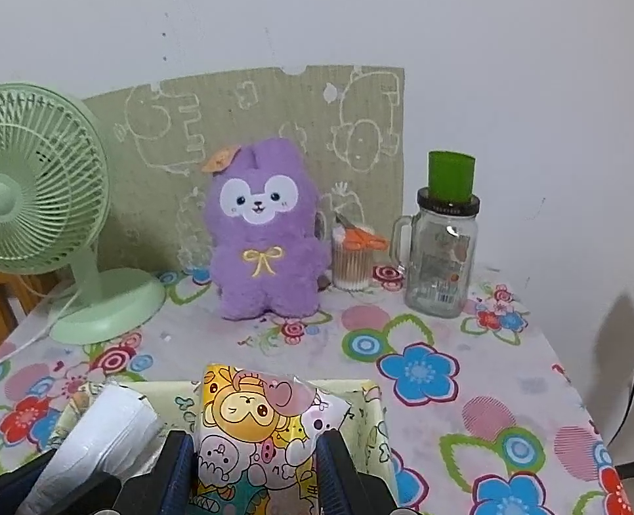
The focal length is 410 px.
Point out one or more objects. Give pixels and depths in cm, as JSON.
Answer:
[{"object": "open fabric box", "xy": [372, 416], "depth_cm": 20.7}, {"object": "cartoon-printed tissue pack", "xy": [257, 462], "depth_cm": 10.4}, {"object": "purple plush toy", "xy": [262, 229], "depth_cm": 44.4}]

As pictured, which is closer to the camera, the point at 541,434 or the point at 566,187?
the point at 541,434

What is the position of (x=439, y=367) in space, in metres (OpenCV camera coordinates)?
(0.126, 0.104, 0.384)

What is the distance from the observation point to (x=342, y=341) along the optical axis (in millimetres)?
423

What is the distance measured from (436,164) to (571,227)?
323 mm

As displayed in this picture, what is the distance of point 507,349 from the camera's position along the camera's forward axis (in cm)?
40.9

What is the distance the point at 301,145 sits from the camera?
0.52 meters

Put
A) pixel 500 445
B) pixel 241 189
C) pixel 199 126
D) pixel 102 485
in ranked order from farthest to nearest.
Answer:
pixel 199 126
pixel 241 189
pixel 500 445
pixel 102 485

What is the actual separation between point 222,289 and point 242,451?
1.192 ft

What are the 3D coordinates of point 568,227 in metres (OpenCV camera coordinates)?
(0.406, -0.069, 0.561)

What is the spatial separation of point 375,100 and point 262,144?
15.6 centimetres

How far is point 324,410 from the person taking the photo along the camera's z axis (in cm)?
12.0

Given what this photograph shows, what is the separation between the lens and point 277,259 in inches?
17.48

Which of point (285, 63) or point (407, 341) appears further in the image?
point (285, 63)

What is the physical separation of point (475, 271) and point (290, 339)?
0.31 meters

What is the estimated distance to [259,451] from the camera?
0.11 metres

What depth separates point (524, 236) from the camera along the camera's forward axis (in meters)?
0.57

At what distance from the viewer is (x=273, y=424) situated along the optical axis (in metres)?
0.11
